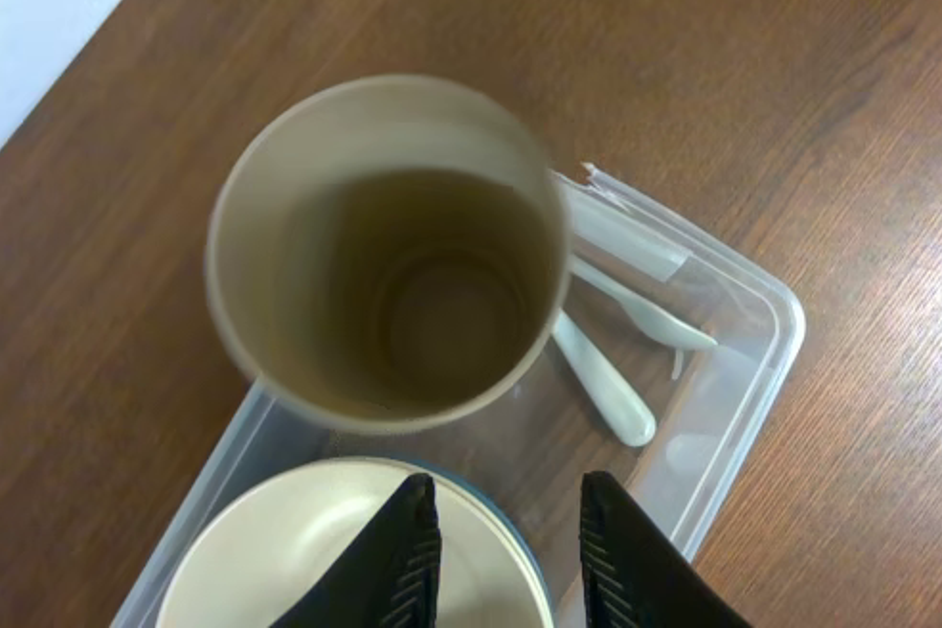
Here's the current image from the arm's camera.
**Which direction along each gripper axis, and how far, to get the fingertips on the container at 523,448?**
0.6 centimetres right; 16.2 centimetres down; 20.0 centimetres forward

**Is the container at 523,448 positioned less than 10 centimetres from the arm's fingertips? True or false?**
false

